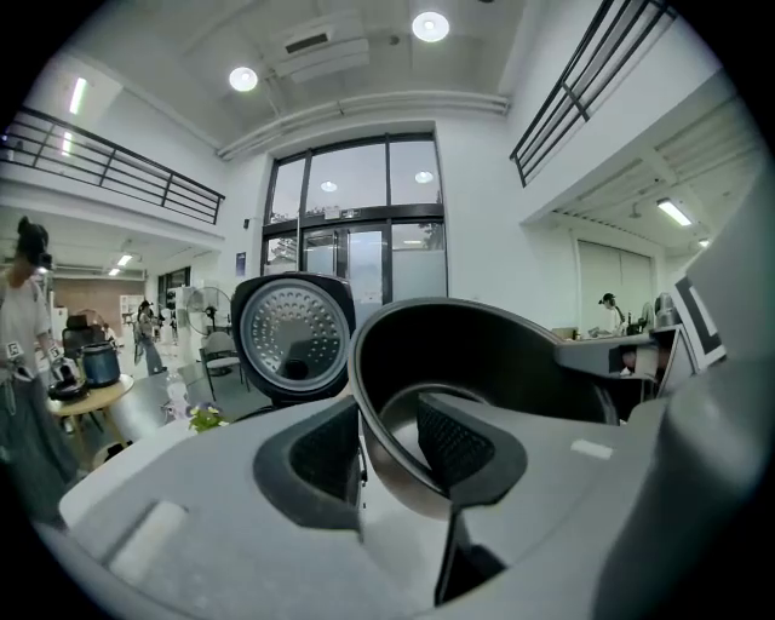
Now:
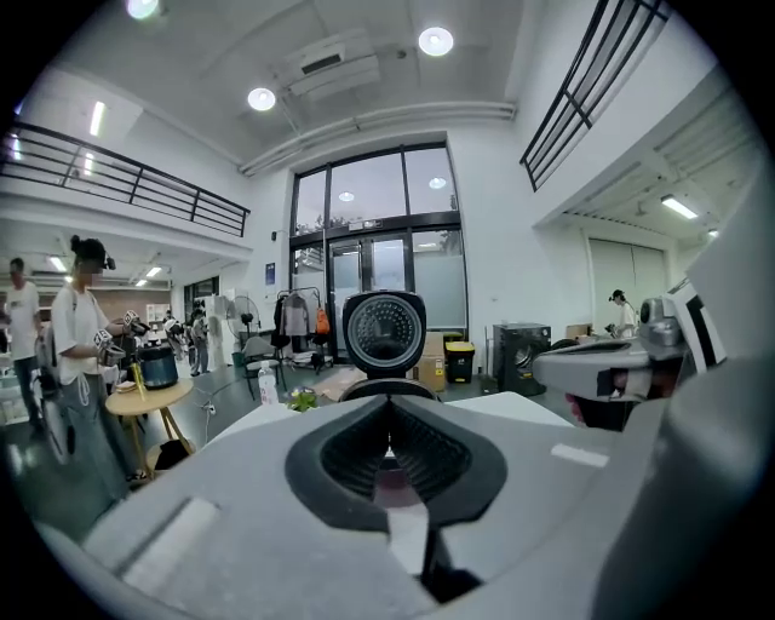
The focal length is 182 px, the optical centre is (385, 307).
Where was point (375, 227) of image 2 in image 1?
[353, 216]
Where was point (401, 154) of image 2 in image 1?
[386, 143]
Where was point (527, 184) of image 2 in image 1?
[516, 180]
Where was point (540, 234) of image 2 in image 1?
[528, 232]
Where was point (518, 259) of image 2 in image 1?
[504, 257]
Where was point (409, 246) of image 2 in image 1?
[388, 239]
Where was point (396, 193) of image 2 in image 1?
[378, 183]
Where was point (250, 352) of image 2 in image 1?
[213, 349]
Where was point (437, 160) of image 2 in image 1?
[424, 152]
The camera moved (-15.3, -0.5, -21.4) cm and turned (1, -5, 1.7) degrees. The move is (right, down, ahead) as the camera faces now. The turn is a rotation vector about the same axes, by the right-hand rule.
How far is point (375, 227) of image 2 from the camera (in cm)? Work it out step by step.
Same point in image 1: (353, 216)
Lens distortion: small
With the camera's turn undone = (353, 216) rotated by (-1, 5, -1.7) degrees = (367, 222)
Parallax in x = 367 - 375 = -8 px, too small to triangulate
Depth ≈ 317.6 cm
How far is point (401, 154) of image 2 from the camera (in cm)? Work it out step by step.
Same point in image 1: (386, 143)
Lens distortion: too large to triangulate
Depth ≈ 306.0 cm
